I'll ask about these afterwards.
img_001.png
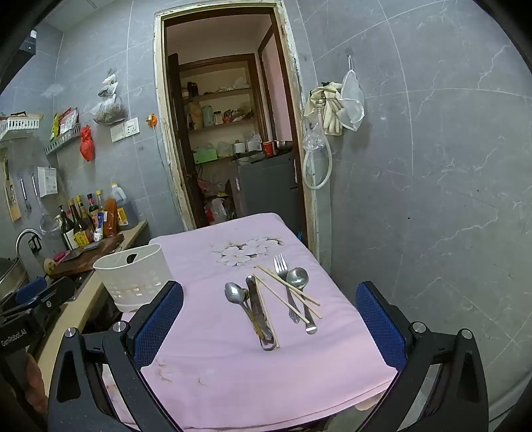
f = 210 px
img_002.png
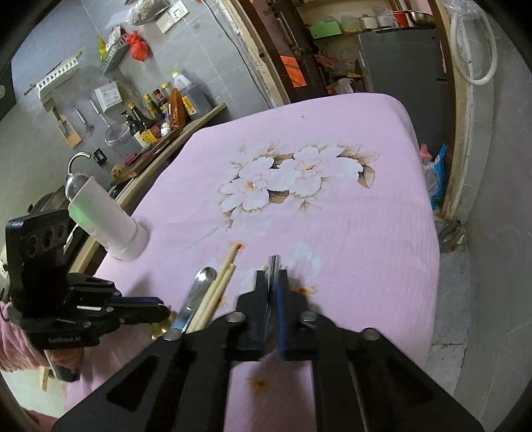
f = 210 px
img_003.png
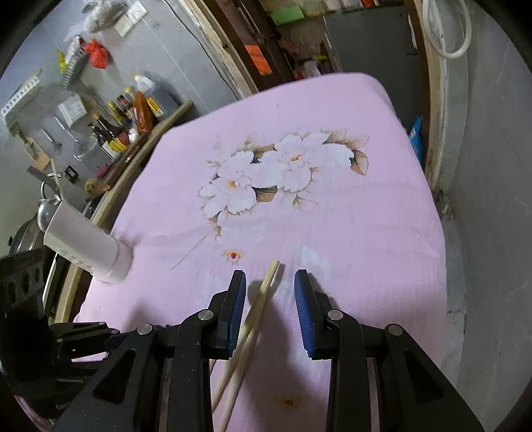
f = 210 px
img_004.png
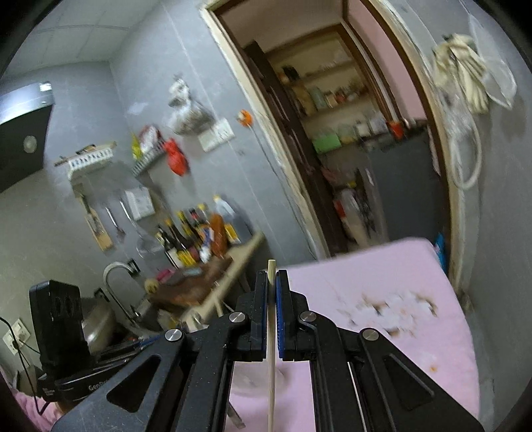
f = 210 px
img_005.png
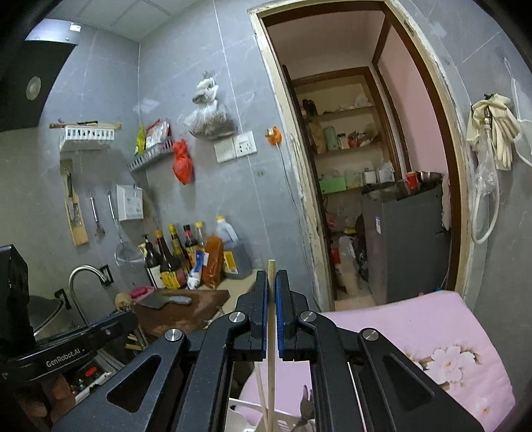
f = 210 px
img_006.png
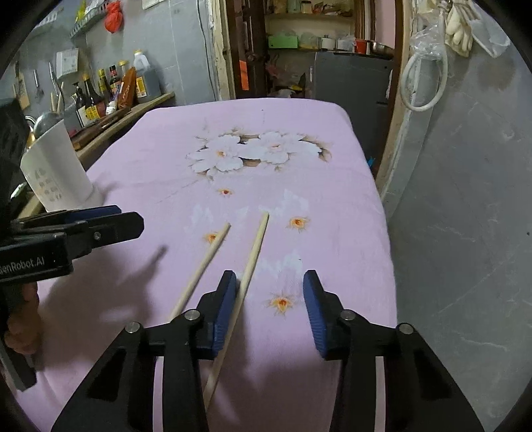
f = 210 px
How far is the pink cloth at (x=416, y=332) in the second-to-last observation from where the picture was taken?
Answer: 28.9 cm
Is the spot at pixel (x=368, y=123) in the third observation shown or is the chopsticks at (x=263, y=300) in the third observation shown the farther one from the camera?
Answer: The spot at pixel (x=368, y=123) in the third observation shown
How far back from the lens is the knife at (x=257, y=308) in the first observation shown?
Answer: 35.0 cm
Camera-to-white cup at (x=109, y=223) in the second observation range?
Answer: 21.8 cm
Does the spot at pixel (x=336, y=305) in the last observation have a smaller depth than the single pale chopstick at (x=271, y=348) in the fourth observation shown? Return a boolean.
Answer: True
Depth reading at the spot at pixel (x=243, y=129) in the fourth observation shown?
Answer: 78.5 cm
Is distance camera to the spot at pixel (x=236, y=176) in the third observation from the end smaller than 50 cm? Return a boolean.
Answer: False
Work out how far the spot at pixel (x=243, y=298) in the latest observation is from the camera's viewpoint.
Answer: 12.0 cm
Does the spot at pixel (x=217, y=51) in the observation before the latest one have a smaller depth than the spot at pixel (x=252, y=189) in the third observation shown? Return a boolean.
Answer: False
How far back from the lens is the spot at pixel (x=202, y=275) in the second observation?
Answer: 16.6 cm
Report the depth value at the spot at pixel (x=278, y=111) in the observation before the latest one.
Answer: 68.7 cm
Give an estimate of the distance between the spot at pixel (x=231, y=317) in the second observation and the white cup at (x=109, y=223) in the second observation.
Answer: 24.6 cm
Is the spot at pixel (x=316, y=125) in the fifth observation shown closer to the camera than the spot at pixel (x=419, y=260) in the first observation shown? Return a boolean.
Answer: False
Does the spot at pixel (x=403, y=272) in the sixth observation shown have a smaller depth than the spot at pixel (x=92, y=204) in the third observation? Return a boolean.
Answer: False
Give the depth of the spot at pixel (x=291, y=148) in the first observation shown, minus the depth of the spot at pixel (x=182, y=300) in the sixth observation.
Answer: 137.3 cm
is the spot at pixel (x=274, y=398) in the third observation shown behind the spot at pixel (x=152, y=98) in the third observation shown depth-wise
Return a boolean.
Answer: False
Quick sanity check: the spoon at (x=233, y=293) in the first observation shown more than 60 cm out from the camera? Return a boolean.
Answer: False
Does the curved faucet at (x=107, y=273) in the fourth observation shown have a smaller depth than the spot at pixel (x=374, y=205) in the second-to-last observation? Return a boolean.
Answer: True
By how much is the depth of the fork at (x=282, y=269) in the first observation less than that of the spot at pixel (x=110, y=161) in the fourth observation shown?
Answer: 38.4 cm
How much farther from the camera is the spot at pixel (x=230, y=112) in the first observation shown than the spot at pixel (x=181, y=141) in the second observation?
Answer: 143.5 cm
